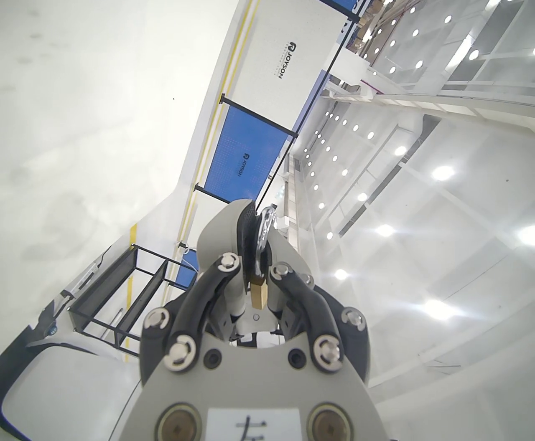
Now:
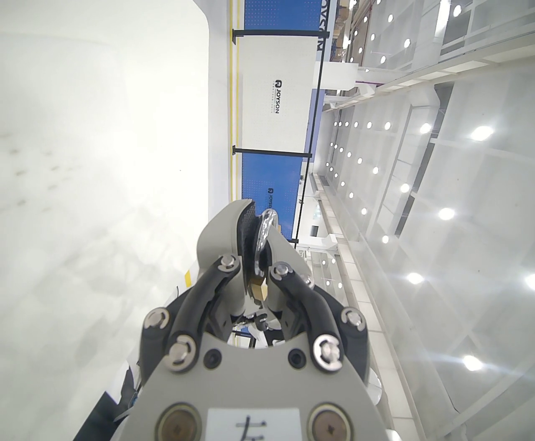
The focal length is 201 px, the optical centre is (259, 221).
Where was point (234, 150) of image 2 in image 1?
[222, 99]
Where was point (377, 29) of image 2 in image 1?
[399, 37]
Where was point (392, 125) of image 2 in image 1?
[374, 136]
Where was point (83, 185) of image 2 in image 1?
[62, 75]
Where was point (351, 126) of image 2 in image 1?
[339, 122]
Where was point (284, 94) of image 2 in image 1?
[293, 60]
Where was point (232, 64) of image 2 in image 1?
[251, 2]
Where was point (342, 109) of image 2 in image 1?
[339, 102]
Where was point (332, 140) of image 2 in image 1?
[318, 128]
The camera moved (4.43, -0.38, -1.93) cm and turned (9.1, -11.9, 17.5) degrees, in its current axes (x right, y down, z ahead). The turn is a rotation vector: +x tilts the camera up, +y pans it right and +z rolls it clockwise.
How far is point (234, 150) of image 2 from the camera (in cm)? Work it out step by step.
Same point in image 1: (222, 99)
Lens distortion: small
With the camera's turn undone = (222, 99) rotated by (-9.1, 11.9, -17.5) degrees = (238, 150)
Shift in x = 238 - 234 = 4 px, too small to triangulate
Depth ~ 313.6 cm
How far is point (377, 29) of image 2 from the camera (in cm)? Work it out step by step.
Same point in image 1: (399, 37)
Lens distortion: too large to triangulate
Depth ~ 923.5 cm
